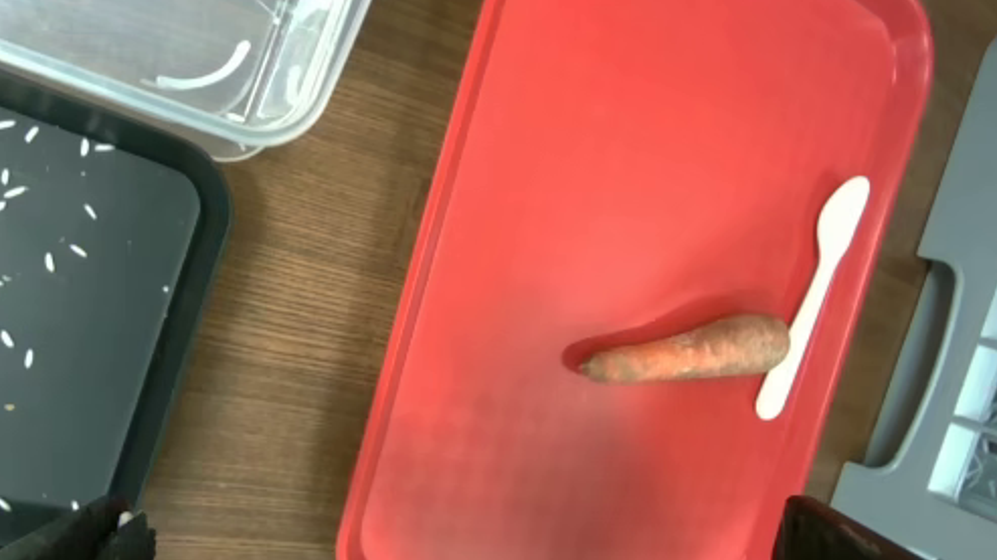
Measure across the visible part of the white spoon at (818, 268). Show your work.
Physical span ≈ 15.7 cm
Edge pixels: (760, 416), (856, 176)
Span in pixels = √((856 − 760)² + (416 − 176)²) = 258 px
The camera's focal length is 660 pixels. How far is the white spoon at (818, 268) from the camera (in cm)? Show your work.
Distance = focal length × physical span / span in pixels = 660 × 15.7 / 258 = 40.2 cm
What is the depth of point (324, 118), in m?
0.282
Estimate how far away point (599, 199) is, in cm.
33.9
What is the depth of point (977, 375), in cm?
40.4
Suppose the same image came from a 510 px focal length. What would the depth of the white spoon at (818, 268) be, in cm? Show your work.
Distance = focal length × physical span / span in pixels = 510 × 15.7 / 258 = 31.0 cm
